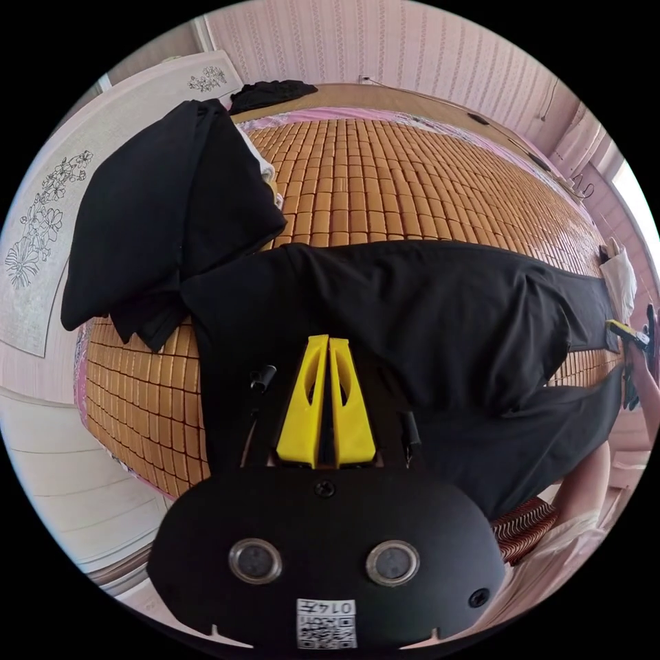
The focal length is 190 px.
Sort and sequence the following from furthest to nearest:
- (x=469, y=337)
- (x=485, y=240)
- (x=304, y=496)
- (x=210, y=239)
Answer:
(x=485, y=240) > (x=469, y=337) > (x=210, y=239) > (x=304, y=496)

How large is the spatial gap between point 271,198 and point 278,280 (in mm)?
84

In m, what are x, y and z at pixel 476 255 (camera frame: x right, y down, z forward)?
(0.189, -0.107, 0.199)

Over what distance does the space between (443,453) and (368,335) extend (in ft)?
0.464

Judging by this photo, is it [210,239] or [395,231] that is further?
[395,231]

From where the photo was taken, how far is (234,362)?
0.181 meters

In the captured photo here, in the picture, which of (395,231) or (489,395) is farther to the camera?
(395,231)

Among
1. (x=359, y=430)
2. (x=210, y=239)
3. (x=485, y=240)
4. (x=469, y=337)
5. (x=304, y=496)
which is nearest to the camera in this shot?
(x=304, y=496)

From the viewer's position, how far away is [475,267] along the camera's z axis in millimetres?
196

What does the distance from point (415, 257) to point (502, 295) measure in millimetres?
128

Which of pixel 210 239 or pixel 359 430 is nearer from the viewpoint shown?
pixel 359 430

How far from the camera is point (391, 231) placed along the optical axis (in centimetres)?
21.8

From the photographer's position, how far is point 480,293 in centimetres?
18.7

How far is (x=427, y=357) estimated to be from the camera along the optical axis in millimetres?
174

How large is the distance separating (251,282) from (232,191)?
0.296ft

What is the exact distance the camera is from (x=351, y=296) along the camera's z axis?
179 mm

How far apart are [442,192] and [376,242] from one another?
7.35 inches

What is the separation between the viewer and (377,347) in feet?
0.568

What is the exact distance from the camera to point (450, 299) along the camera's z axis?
0.187 meters

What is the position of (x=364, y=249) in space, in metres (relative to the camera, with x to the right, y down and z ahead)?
(0.035, -0.096, 0.201)

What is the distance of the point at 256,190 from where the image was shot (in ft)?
0.463

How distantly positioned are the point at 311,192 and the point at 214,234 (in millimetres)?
170

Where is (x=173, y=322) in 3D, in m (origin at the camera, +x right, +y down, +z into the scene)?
(-0.190, -0.017, 0.185)
